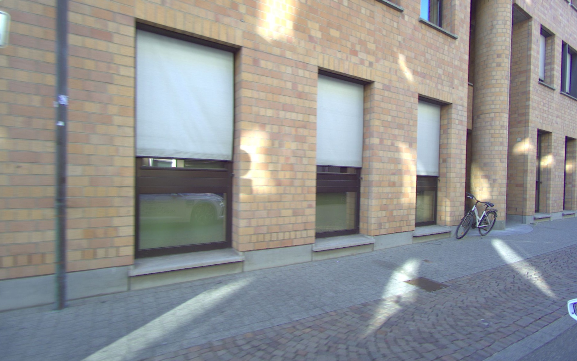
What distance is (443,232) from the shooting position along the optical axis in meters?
7.83

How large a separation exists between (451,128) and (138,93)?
7.47 m

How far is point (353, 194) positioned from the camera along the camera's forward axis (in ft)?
22.0

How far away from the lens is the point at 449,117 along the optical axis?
7.91 meters

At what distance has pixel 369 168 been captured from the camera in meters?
6.37

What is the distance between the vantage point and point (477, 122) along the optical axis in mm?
9646

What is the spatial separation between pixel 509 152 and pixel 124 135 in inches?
503

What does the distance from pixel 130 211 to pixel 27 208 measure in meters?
1.02

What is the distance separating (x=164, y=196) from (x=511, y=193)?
12.2 m

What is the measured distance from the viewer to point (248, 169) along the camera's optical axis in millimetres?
4792

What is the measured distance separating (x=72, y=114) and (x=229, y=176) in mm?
2235

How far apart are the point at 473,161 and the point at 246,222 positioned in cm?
847

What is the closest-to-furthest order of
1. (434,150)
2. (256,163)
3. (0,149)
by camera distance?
(0,149) < (256,163) < (434,150)

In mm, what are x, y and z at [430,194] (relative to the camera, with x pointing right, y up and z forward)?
(3971, -385, 8302)

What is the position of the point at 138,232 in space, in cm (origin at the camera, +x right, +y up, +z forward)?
(-222, -74, 444)

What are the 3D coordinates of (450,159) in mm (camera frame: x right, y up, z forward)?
(4320, 535, 7941)

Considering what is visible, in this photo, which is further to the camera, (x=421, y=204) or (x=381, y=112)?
(x=421, y=204)

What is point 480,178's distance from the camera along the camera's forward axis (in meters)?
9.59

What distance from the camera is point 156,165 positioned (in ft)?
15.0

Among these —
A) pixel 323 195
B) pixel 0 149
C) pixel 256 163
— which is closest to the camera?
pixel 0 149

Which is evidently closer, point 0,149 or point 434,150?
point 0,149

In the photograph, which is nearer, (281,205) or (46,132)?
(46,132)

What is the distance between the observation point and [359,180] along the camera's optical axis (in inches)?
259
